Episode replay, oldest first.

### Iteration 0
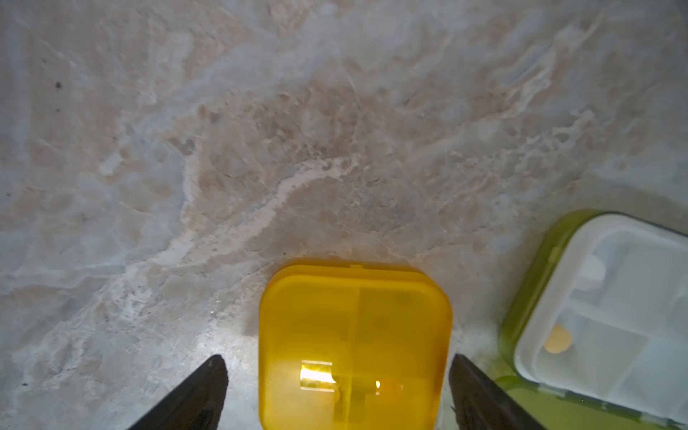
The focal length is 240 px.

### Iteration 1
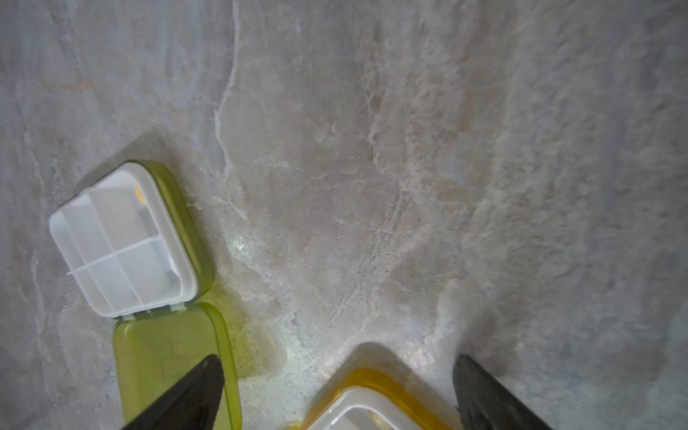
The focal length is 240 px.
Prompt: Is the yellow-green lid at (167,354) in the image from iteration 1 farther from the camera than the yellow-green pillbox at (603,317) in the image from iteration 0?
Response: Yes.

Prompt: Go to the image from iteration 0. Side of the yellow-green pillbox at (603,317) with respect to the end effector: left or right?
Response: Right.

